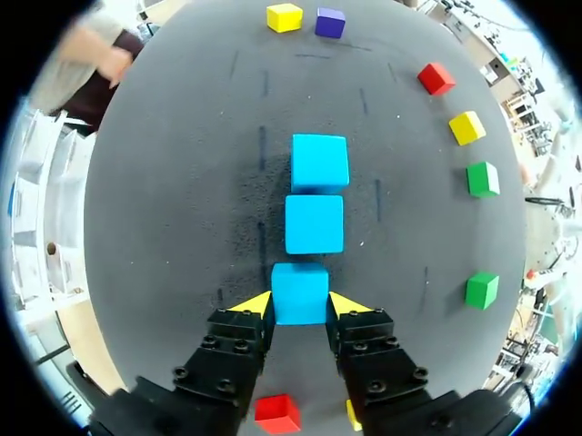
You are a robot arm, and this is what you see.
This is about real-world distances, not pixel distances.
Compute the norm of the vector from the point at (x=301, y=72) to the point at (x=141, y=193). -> Approx. 17.3 centimetres.
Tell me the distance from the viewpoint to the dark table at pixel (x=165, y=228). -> Approx. 11.8 centimetres.
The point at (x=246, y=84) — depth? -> Approx. 12.8 centimetres.
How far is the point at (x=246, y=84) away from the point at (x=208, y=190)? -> Approx. 9.8 centimetres.
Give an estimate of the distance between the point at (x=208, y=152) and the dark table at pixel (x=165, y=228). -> Approx. 6.6 centimetres.
